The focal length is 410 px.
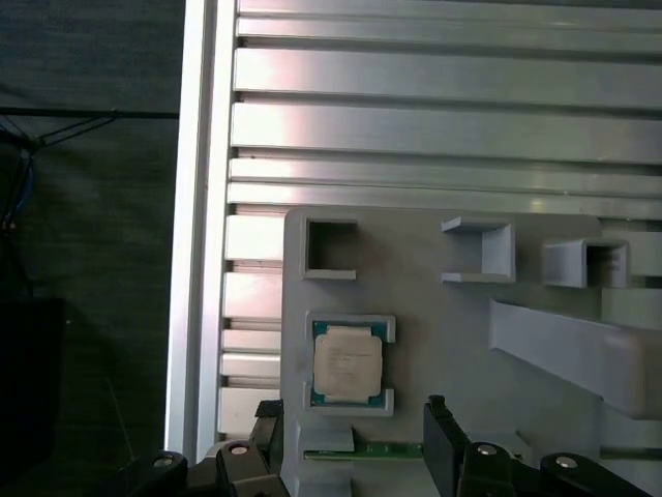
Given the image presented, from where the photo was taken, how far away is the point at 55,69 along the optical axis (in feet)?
3.832

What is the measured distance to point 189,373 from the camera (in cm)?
28.5

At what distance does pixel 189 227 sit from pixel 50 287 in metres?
1.095

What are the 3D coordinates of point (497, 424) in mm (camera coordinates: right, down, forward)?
(114, 116, 275)

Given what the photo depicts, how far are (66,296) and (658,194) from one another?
129.4cm

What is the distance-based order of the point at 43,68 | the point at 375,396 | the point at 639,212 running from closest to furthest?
the point at 375,396
the point at 639,212
the point at 43,68

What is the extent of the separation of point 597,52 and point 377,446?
0.314 metres

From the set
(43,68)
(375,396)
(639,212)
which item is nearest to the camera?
(375,396)

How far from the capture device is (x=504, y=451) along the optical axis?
0.107 metres

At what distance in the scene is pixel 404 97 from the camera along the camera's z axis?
0.949 feet

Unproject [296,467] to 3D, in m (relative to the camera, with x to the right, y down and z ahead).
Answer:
(-0.022, 0.144, 0.273)

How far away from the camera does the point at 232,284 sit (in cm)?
28.6

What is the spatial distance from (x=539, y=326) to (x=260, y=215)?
18.8cm

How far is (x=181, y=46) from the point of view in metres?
1.161

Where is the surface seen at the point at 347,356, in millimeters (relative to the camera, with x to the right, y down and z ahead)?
(12, 66, 261)

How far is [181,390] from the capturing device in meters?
0.283

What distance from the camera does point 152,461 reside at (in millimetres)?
102

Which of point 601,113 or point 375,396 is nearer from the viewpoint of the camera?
point 375,396

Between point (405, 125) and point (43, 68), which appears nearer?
point (405, 125)

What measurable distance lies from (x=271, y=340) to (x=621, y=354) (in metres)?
0.202

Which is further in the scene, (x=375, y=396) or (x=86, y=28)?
(x=86, y=28)

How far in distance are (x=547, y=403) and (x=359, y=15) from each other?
301mm

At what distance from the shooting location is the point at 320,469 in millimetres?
273
